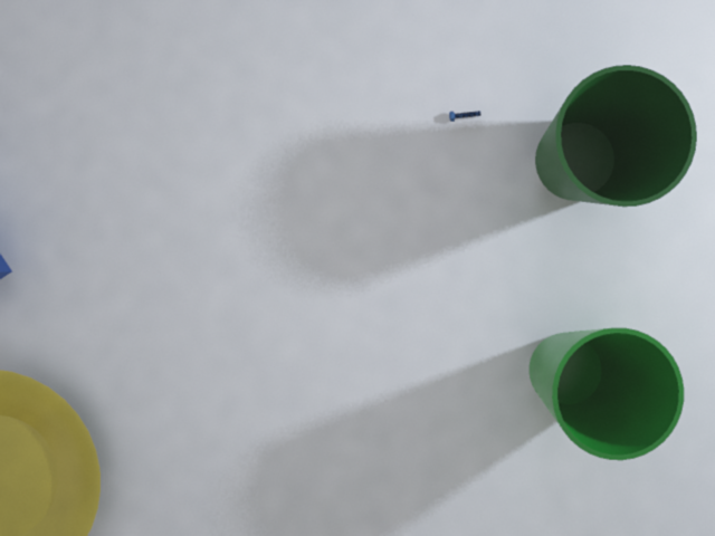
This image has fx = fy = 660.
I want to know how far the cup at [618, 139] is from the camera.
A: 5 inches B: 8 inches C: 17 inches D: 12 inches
C
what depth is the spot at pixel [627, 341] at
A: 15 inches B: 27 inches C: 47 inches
A
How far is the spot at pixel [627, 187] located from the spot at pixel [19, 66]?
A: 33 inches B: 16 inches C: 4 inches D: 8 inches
B
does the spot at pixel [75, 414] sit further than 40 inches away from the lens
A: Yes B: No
B
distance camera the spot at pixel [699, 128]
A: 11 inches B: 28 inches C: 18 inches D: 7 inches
C
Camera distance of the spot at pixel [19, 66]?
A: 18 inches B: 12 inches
A
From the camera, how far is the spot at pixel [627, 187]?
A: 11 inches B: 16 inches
B
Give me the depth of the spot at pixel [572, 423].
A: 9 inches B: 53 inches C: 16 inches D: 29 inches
C
